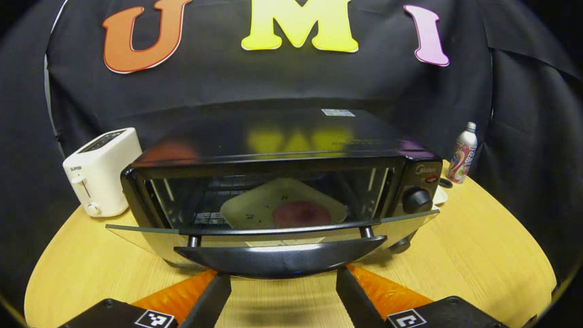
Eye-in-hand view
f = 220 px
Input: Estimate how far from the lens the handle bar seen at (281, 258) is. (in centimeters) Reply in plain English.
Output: The z-distance from the camera to the handle bar seen at (281, 258) is 10.4 cm.
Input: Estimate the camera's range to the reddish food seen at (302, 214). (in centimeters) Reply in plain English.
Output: The reddish food seen at (302, 214) appears at a camera distance of 28.0 cm.
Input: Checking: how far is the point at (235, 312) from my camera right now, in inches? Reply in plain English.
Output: The distance from the camera to the point at (235, 312) is 7.4 in.
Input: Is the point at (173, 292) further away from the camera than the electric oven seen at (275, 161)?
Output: No
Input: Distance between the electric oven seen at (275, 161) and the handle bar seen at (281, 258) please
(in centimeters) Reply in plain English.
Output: As the crow flies, the electric oven seen at (275, 161) to the handle bar seen at (281, 258) is 8.3 cm.
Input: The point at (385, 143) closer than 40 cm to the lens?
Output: Yes
